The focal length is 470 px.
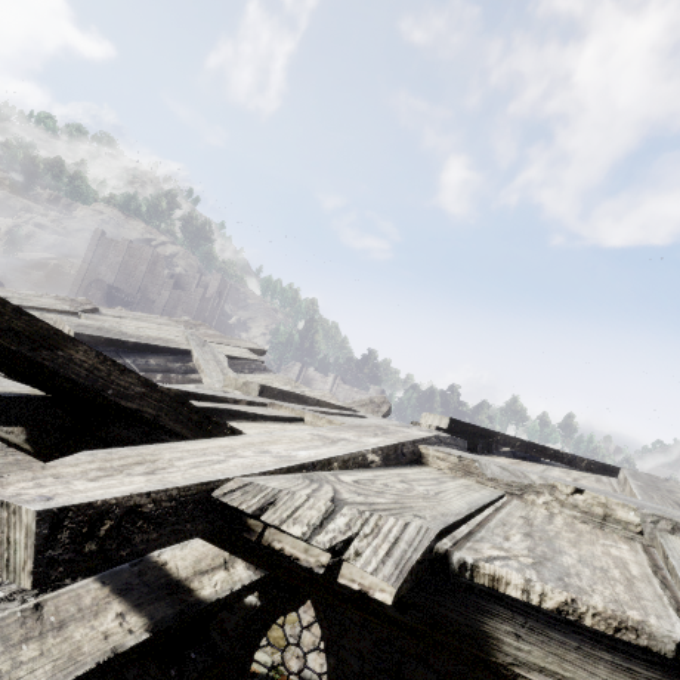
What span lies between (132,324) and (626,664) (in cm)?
778

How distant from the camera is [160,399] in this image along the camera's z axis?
6.74ft

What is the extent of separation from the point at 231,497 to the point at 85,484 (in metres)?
0.38

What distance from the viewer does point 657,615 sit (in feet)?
3.90

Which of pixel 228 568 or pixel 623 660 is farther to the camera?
pixel 228 568

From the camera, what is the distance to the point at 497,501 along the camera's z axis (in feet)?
7.56

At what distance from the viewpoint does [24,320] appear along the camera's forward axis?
1.69m

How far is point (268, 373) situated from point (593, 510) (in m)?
6.94

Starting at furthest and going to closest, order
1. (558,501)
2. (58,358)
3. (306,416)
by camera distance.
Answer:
(306,416), (558,501), (58,358)

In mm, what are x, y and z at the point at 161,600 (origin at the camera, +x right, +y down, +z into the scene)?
(-1143, 1682, 2990)

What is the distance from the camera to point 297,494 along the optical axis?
139cm

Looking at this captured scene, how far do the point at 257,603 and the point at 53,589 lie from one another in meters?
5.87

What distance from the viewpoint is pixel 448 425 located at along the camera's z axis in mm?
4937

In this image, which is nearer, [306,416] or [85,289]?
[306,416]

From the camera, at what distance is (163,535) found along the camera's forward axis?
1.17 meters

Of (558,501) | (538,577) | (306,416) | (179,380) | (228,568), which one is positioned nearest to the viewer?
(538,577)

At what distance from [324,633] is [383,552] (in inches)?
293

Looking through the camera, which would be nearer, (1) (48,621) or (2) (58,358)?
(2) (58,358)

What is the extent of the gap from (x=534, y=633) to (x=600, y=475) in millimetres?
5172

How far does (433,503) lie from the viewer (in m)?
1.73

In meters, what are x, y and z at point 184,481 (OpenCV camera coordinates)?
(-0.43, 0.39, 1.29)

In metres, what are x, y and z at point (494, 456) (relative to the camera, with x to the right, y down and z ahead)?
(1.65, 1.26, 5.06)

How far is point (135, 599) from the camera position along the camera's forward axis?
9.60ft
